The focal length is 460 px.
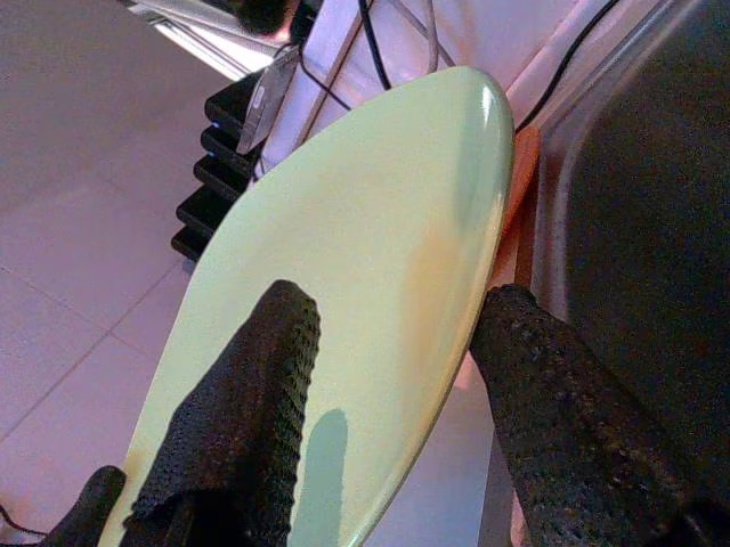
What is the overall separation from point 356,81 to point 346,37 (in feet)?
0.149

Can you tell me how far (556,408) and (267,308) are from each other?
54 mm

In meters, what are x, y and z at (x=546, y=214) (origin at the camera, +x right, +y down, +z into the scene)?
(0.123, -0.035, 0.309)

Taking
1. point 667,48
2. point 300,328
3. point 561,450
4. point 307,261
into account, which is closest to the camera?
point 561,450

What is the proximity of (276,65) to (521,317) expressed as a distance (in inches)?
18.43

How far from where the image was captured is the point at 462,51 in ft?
1.465

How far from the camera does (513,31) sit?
1.399 feet

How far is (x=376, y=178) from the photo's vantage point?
7.92 inches

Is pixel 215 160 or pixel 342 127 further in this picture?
pixel 215 160

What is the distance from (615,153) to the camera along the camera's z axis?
326mm

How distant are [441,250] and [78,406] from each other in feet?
2.583

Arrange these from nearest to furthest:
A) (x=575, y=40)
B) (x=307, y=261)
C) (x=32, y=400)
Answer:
(x=307, y=261) < (x=575, y=40) < (x=32, y=400)

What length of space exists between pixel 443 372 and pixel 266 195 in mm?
219

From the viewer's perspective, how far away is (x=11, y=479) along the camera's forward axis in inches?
24.85

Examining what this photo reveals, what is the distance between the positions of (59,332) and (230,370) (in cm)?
85.5

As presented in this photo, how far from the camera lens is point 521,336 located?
0.267 ft

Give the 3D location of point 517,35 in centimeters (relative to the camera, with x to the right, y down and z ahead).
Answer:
(14.3, -21.7, 42.9)

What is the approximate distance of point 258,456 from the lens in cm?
6.3

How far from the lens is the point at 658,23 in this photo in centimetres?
33.1

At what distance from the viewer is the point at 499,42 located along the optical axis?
0.436 metres

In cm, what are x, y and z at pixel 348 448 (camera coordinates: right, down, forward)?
(-0.5, 5.0, 12.6)

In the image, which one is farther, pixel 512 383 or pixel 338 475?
pixel 338 475

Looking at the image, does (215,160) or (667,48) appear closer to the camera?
(667,48)
